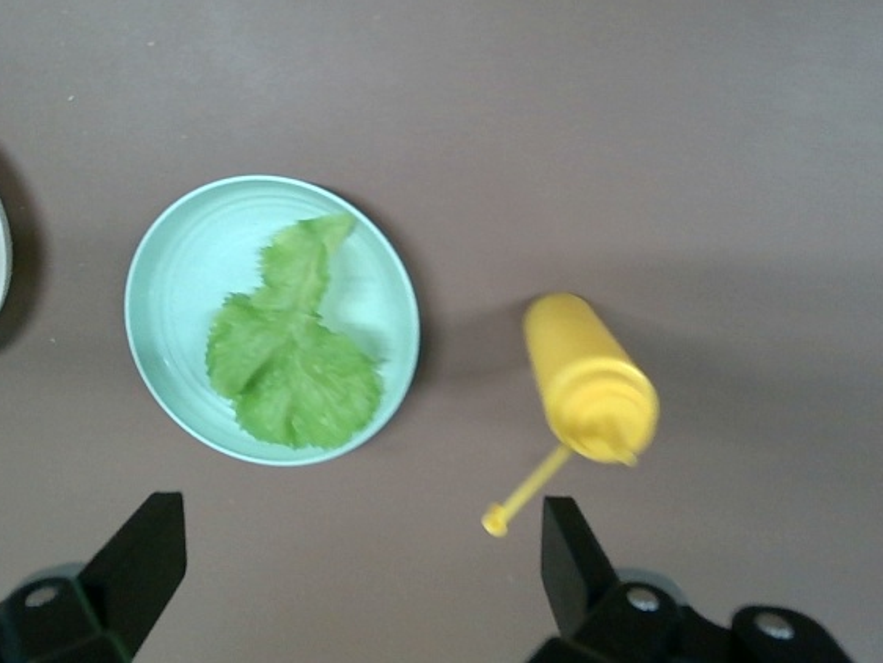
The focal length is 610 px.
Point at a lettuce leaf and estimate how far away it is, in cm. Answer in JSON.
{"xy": [302, 387], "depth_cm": 41.5}
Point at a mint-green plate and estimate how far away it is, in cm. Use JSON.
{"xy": [197, 255], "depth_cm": 41.3}
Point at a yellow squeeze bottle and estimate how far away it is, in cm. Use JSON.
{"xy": [599, 399], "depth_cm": 25.7}
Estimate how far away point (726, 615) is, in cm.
43.8
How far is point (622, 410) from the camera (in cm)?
25.7
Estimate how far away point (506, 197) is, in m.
0.389
